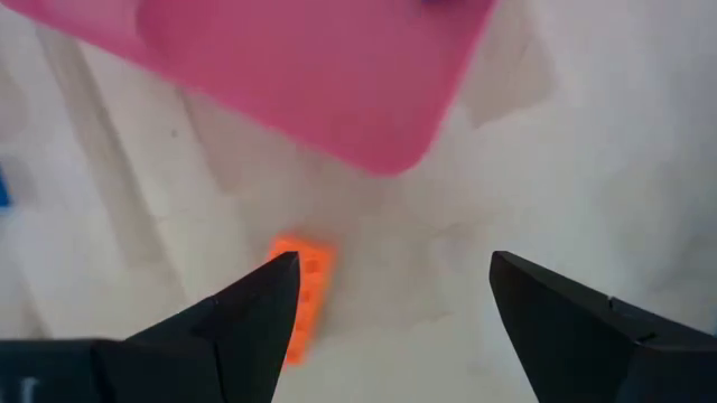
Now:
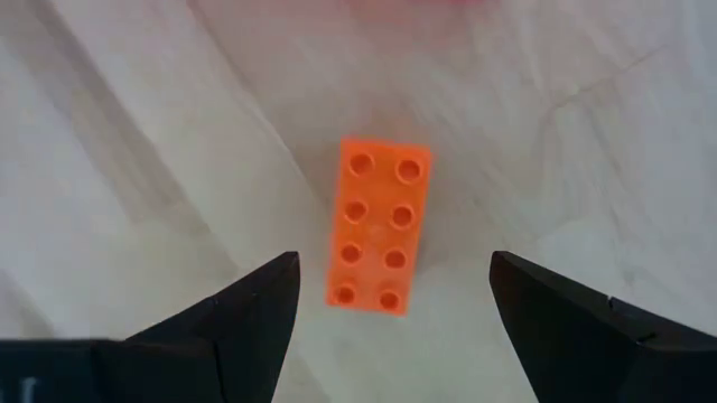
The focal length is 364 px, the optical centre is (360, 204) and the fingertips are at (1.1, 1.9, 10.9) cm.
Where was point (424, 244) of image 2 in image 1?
[325, 318]
